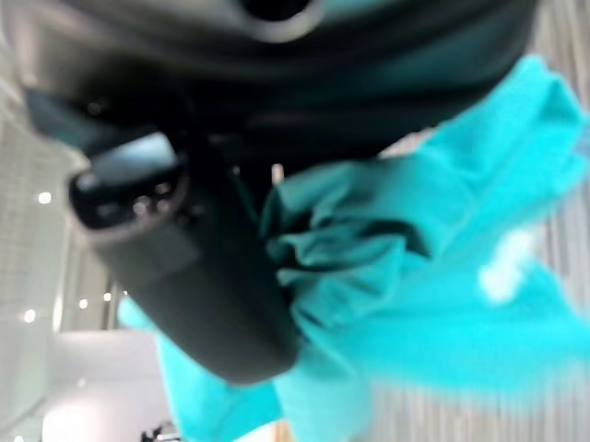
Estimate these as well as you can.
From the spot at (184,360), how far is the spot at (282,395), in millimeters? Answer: It's about 39mm.
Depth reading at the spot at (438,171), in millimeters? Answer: Around 76mm.
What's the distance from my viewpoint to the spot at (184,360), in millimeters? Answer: Around 89mm.
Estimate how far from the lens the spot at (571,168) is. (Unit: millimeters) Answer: About 84mm from the camera.
